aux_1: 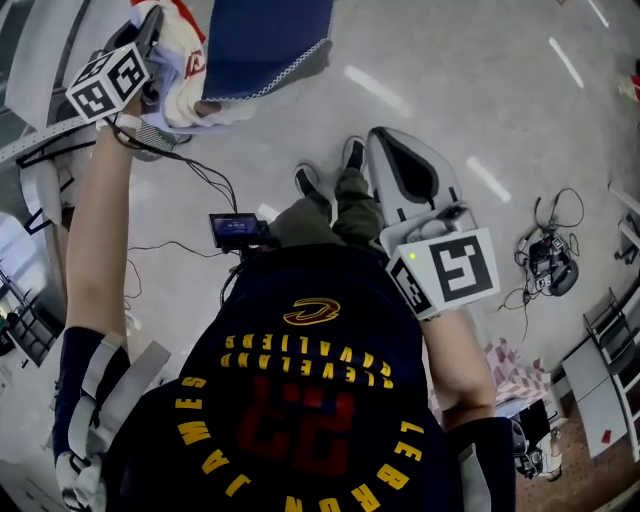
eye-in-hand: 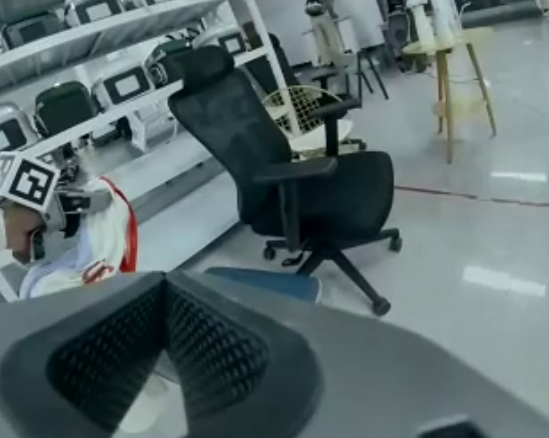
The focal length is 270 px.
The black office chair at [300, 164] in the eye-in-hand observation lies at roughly 79 centimeters from the camera.
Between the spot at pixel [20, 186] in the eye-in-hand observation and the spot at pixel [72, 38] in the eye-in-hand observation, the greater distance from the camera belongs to the spot at pixel [72, 38] in the eye-in-hand observation.
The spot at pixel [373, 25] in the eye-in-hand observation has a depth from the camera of 379 centimeters.
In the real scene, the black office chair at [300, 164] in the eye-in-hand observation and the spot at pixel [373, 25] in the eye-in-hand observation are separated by 440 centimeters, point to point.
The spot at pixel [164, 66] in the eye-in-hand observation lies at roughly 120 centimeters from the camera.
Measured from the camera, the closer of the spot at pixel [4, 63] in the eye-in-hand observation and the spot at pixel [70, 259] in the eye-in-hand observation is the spot at pixel [70, 259] in the eye-in-hand observation.
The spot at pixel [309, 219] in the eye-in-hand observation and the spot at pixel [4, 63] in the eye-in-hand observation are 134 centimeters apart.
